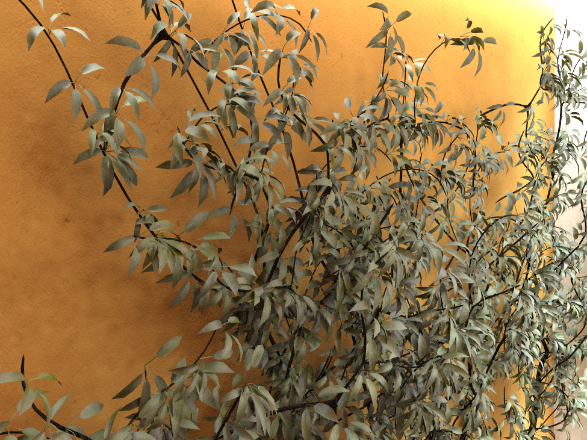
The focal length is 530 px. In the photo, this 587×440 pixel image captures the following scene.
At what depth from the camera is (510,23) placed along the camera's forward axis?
2.74 metres

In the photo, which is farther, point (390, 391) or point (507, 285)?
point (507, 285)

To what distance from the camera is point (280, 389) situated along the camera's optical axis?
5.00ft

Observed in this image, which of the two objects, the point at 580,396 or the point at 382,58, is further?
the point at 580,396

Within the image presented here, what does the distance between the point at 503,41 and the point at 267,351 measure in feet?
6.71

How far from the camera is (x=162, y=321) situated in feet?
5.12

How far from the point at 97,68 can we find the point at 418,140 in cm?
141

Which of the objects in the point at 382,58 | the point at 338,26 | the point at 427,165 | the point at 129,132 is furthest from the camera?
the point at 427,165

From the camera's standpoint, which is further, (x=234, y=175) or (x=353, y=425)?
(x=353, y=425)

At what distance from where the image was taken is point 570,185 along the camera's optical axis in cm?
298

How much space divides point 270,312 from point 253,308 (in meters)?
0.12

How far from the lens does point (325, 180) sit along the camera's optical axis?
1517mm

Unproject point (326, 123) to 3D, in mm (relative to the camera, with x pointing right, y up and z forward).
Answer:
(119, 354, 1954)

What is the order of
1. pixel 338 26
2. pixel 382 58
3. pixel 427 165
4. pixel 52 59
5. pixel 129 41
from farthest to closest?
pixel 427 165, pixel 382 58, pixel 338 26, pixel 52 59, pixel 129 41

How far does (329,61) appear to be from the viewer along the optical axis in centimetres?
196

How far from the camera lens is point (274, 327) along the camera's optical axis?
153 cm

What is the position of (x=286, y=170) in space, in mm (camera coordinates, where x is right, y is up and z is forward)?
(-23, 170, 1843)

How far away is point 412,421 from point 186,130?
0.97 m

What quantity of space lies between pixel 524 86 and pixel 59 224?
244 centimetres

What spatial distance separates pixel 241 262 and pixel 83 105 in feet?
2.17

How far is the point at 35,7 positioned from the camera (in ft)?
4.41

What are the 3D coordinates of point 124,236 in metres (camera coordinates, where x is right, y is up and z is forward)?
(-0.47, -0.05, 1.49)

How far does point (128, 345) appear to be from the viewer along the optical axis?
1496mm
